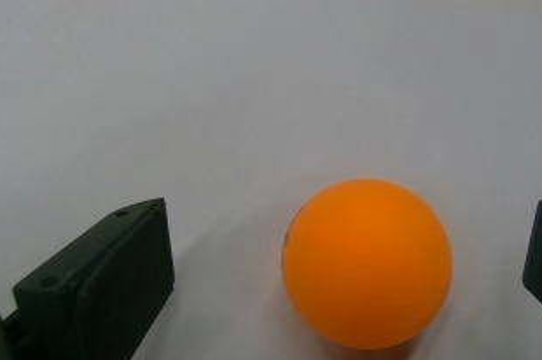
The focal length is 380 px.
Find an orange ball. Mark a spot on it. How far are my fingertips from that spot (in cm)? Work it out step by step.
Where the fingertips would meet: pixel (341, 216), depth ≈ 11.2 cm
Orange ball: pixel (366, 249), depth ≈ 7.8 cm
Ahead = object depth - fingertip depth = 7.8 - 11.2 = -3.4 cm
Right of the fingertips ≈ 0.2 cm
Down from the fingertips ≈ 0.6 cm
Total distance = √(ahead² + right² + down²) = √((-3.4)² + 0.2² + 0.6²) = 3.5 cm
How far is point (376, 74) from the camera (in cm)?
15.8
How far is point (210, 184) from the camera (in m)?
0.12
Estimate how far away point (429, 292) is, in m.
0.08
